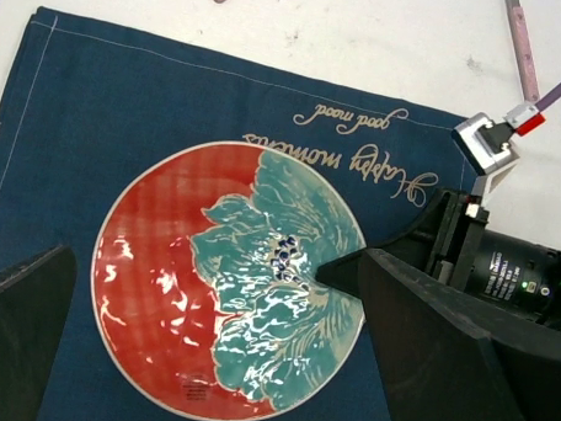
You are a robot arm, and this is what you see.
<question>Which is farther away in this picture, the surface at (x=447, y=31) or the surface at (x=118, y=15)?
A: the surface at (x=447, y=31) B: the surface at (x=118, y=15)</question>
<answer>A</answer>
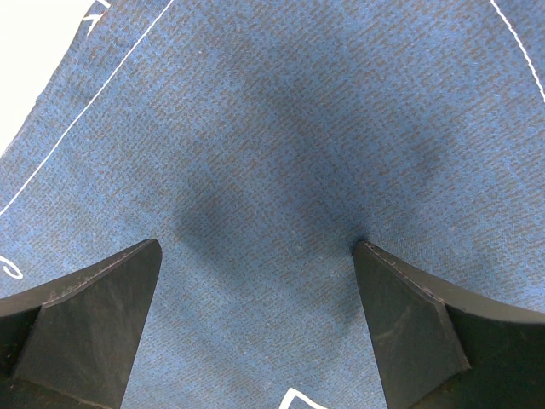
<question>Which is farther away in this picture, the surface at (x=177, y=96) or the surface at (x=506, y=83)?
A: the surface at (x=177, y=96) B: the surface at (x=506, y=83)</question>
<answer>A</answer>
